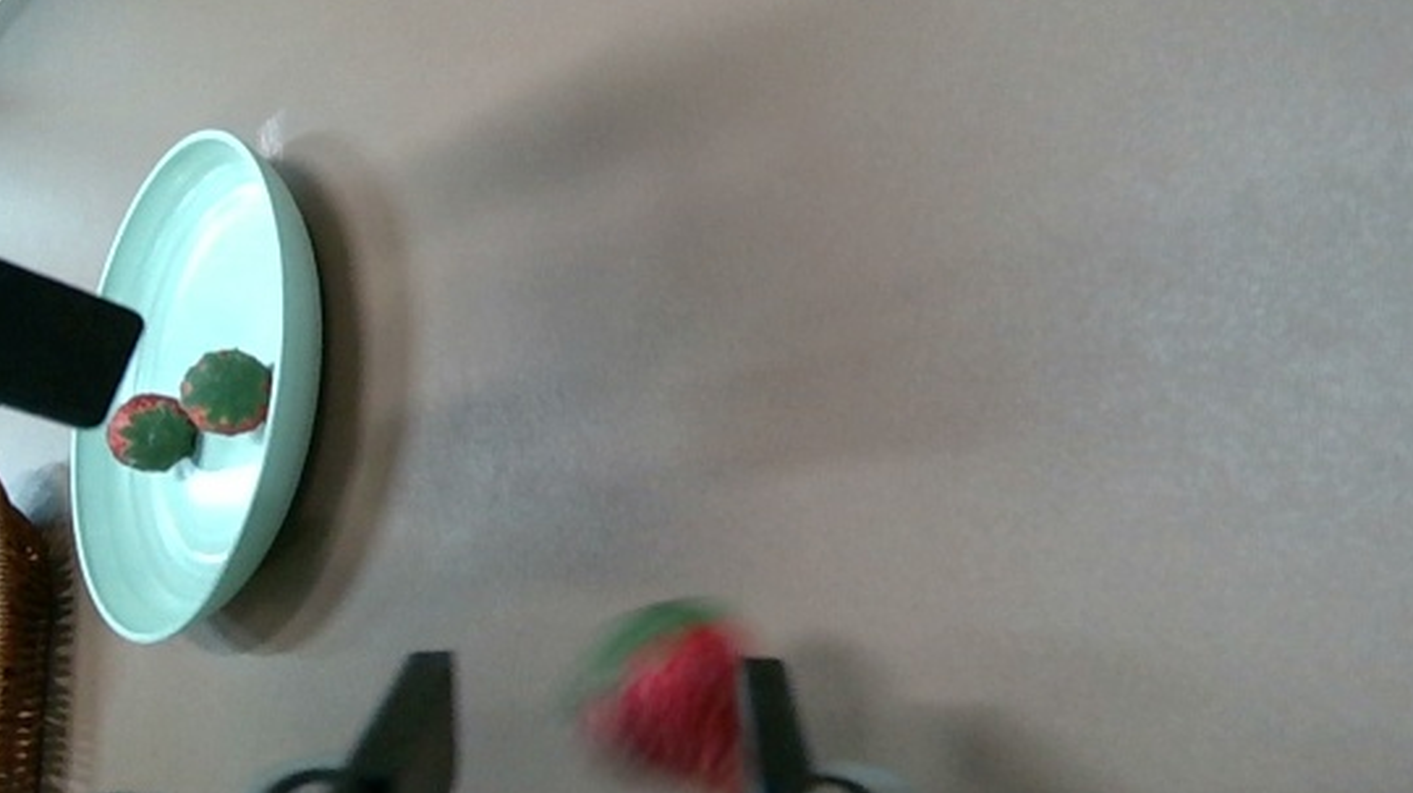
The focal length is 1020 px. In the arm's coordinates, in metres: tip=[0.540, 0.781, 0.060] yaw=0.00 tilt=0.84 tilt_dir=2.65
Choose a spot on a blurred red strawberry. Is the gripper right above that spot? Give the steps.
Blurred red strawberry: at (673, 702)
Going straight down, the gripper lands at: (657, 705)
Offset right in the image ≈ 0.002 m
Offset up in the image ≈ 0.001 m
Image right, in the arm's axes = (cos(yaw), sin(yaw)) = (cos(0.00), sin(0.00)) = (1.000, 0.000)
Image up, in the arm's axes = (-sin(yaw), cos(yaw)) = (0.000, 1.000)
Move = offset right · image right + offset up · image up = 0.002 · (1.000, 0.000) + 0.001 · (0.000, 1.000) = (0.002, 0.001) m
Target = tip + move = (0.540, 0.781) + (0.002, 0.001) = (0.542, 0.782) m
Distance to move = √(0.002² + 0.001²) = 0.002 m
Lined up (within 0.02 m)? 0.002 < 0.02, so yes
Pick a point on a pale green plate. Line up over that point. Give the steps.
Pale green plate: at (189, 247)
Going straight down, the gripper lands at: (657, 705)
Offset right in the image ≈ -0.309 m
Offset up in the image ≈ 0.169 m
Image right, in the arm's axes = (cos(yaw), sin(yaw)) = (cos(0.00), sin(0.00)) = (1.000, 0.000)
Image up, in the arm's axes = (-sin(yaw), cos(yaw)) = (0.000, 1.000)
Move = offset right · image right + offset up · image up = -0.309 · (1.000, 0.000) + 0.169 · (0.000, 1.000) = (-0.309, 0.169) m
Target = tip + move = (0.540, 0.781) + (-0.309, 0.169) = (0.231, 0.950) m
Distance to move = √((-0.309)² + 0.169²) = 0.352 m
Already lined up (within 0.02 m)? 0.352 ≥ 0.02, so no
